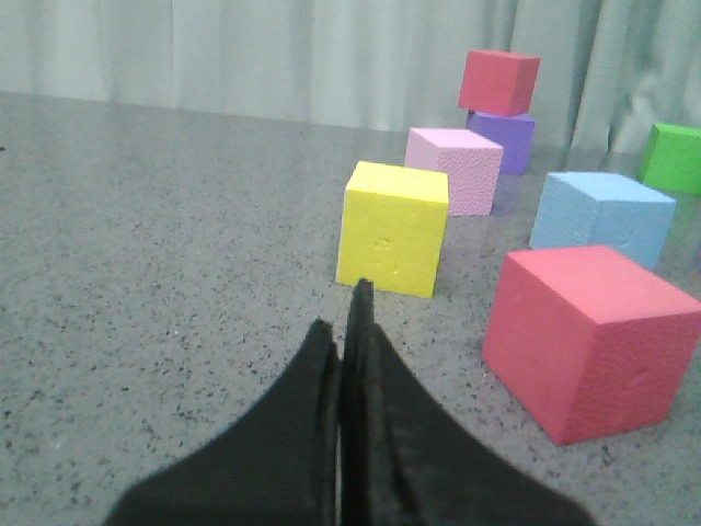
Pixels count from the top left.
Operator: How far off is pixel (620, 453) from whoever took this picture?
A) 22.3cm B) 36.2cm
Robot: A
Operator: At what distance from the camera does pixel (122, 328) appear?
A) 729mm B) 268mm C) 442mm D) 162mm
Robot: B
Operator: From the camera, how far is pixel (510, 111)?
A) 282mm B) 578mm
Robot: B
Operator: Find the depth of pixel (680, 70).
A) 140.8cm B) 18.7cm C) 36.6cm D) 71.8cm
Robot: D
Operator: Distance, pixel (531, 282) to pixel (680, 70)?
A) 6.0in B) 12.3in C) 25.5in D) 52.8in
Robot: C
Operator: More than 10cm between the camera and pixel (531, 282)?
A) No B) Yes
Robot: B
